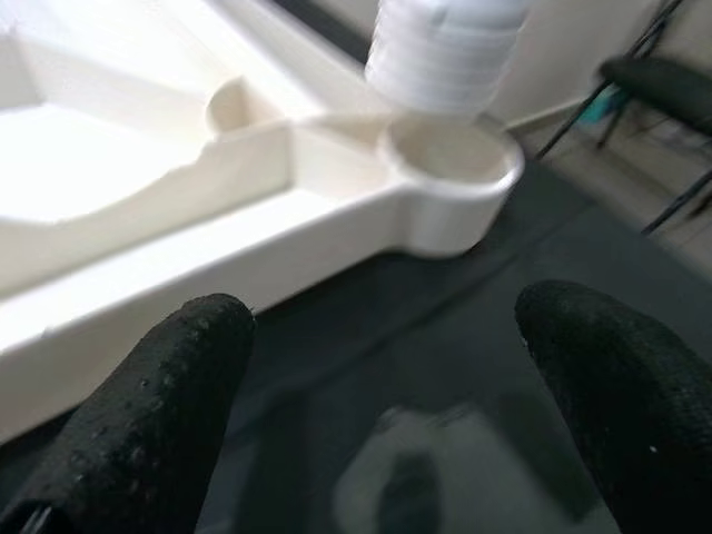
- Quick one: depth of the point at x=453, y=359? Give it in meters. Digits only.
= 0.159
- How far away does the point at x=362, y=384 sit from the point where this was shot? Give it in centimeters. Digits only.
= 14.9
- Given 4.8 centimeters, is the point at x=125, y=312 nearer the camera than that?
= No
